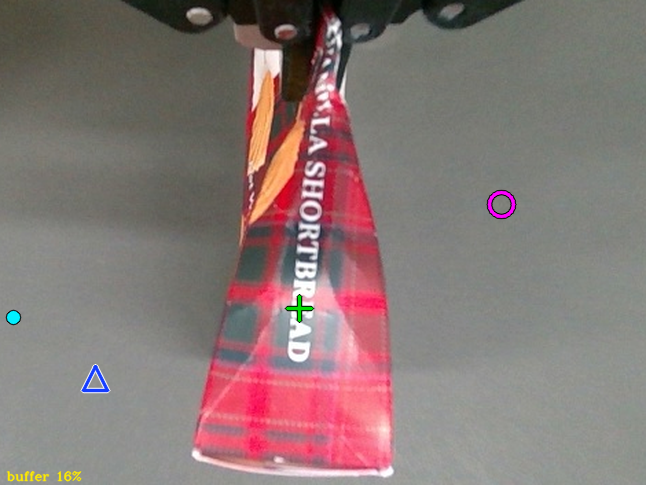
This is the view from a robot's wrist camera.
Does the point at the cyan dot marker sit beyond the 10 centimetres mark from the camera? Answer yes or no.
yes

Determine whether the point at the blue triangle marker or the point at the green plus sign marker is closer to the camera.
the point at the green plus sign marker

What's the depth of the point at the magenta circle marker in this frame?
~31.8 centimetres

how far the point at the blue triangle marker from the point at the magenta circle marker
~24.8 centimetres

